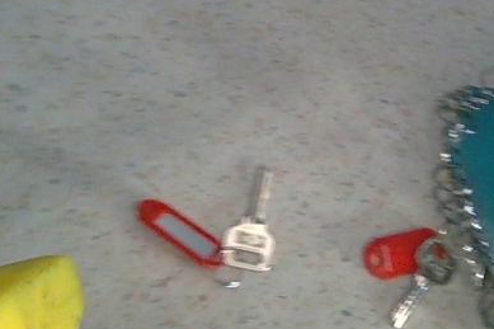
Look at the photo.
Counting the small key @ (x=247, y=243) and the red-headed key @ (x=387, y=254), how many lie further left in the image than the red-headed key @ (x=387, y=254): one or none? Format: JSON
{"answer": "one"}
For someone standing across from the camera and looking straight back at it, is the small key @ (x=247, y=243) to the right or left of the red-headed key @ (x=387, y=254)? Format: JSON
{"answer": "right"}
